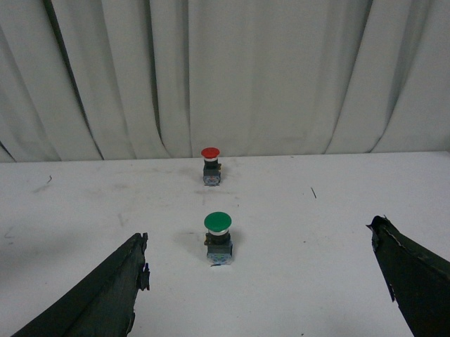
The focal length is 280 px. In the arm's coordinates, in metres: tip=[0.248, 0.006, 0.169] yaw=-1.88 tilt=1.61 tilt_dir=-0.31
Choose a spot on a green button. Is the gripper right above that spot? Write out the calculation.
Green button: pixel (218, 221)
Going straight down, the gripper lands: below the picture
Gap right in the picture: about -0.023 m
Gap up in the picture: about 0.230 m
Picture right, in the arm's axes = (cos(yaw), sin(yaw)) = (cos(-1.88), sin(-1.88)) = (-0.304, -0.953)
Picture up, in the arm's axes = (-sin(yaw), cos(yaw)) = (0.953, -0.304)
Move = gap right * picture right + gap up * picture up = -0.023 * (-0.304, -0.953) + 0.230 * (0.953, -0.304) = (0.226, -0.048) m
Target = tip + move = (0.248, 0.006) + (0.226, -0.048) = (0.474, -0.042) m
Distance to move = sqrt(0.226^2 + (-0.048)^2) = 0.231 m
Lined up (within 0.02 m)? 0.231 >= 0.02, so no
